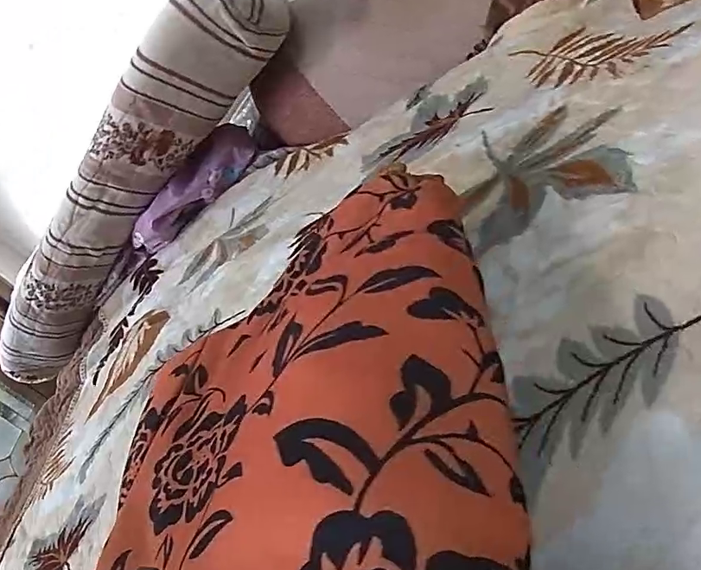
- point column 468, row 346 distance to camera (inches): 7.3
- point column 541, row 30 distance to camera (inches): 19.9
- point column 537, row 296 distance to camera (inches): 9.9
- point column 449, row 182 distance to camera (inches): 15.6
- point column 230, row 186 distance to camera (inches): 28.5
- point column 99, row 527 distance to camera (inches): 14.2
